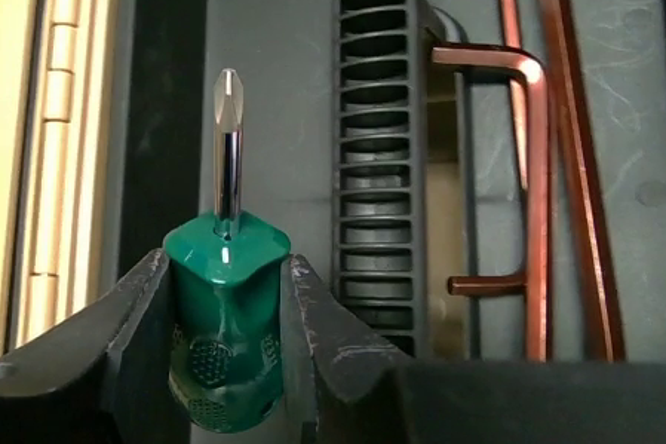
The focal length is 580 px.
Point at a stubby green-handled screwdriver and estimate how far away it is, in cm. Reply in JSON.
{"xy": [226, 254], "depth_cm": 12.5}
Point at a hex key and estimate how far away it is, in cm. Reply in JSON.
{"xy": [522, 69], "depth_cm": 19.9}
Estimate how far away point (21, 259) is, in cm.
21.1
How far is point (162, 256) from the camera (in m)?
0.132
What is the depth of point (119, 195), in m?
0.216
